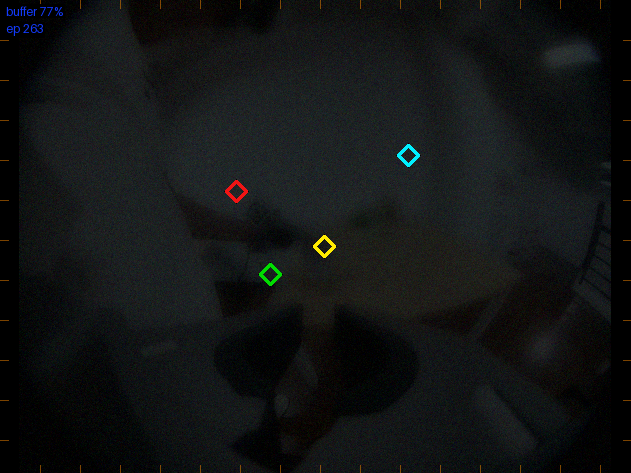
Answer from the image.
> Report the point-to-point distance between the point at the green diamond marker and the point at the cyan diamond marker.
1743 millimetres
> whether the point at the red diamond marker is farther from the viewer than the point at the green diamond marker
No
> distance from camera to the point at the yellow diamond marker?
423 millimetres
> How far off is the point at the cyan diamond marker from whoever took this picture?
963 millimetres
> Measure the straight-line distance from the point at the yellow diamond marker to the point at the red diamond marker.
1149 millimetres
